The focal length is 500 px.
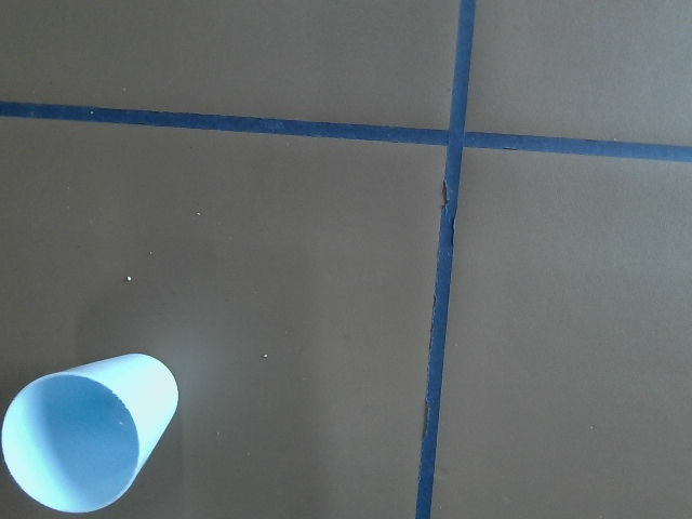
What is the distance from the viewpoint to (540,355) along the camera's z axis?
0.337 metres

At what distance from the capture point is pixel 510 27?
0.325m

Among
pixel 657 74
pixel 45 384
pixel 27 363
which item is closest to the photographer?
pixel 45 384

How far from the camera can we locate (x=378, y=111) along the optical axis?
33.0 centimetres

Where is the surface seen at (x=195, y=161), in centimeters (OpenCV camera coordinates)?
(-10.2, -6.5, 33.6)

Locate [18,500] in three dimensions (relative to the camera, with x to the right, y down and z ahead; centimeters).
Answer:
(-23.4, 17.3, 35.4)

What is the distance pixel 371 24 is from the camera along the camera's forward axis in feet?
1.072

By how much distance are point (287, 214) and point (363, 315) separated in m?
0.085

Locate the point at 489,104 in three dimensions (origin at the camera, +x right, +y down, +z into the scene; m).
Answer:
(0.093, -0.101, 0.328)

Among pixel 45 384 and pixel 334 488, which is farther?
pixel 334 488

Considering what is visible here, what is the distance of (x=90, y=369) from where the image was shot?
0.917 feet

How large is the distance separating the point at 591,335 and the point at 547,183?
0.107 m

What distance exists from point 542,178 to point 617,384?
148mm

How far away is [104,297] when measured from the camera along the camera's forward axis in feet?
1.126

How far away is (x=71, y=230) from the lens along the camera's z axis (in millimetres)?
341

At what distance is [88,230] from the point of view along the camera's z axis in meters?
0.340

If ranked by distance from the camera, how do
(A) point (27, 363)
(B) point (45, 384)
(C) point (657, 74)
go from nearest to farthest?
1. (B) point (45, 384)
2. (C) point (657, 74)
3. (A) point (27, 363)

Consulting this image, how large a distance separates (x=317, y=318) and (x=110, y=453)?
0.155 m

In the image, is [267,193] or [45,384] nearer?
[45,384]

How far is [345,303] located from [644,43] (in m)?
0.259

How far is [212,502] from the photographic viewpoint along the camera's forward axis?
1.149 feet

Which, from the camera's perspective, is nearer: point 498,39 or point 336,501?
point 498,39

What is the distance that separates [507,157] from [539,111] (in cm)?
3.5
